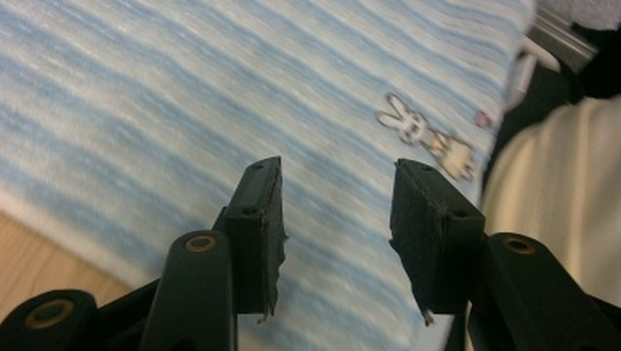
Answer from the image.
<question>Is the separation between the spot at (565,101) and the camera under 0.18 meters? Yes or no?</question>
<answer>no</answer>
<question>Which is closer: the towel @ (207,80), the spot at (95,181)?</question>
<answer>the spot at (95,181)</answer>
<question>Which is farther from the spot the photo was taken from, the person @ (559,193) or the spot at (106,258)?</question>
<answer>the person @ (559,193)</answer>
<question>Figure out the depth difference between the spot at (401,63) and the closer spot at (448,343)
In meters, please.</question>
<answer>~0.035 meters</answer>
<question>Quick check: how far is the person @ (559,193) from the spot at (291,342)? In meters, please.</question>
<answer>~0.161 meters</answer>
<question>Camera distance of the spot at (291,342)? In meters, please.</question>
<answer>~0.144 meters</answer>
